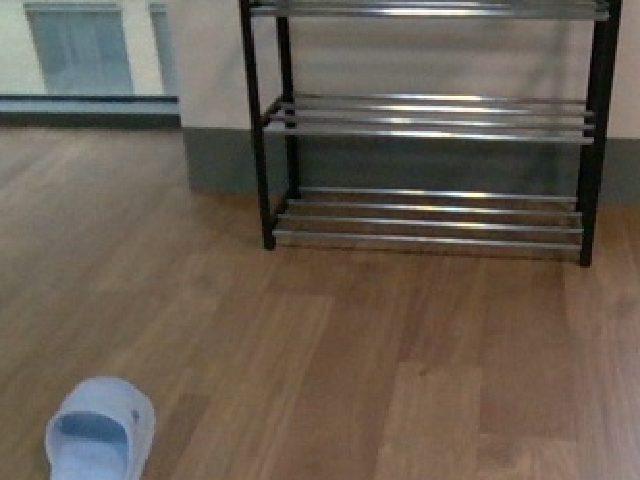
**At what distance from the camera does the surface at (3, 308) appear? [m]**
1.171m.

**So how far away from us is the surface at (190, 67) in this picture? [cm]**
148.3cm.

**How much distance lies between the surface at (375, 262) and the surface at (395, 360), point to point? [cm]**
26.8cm.

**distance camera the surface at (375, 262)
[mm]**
1246mm.

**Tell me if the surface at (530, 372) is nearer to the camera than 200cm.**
Yes.

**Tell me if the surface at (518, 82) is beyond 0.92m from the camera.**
Yes.

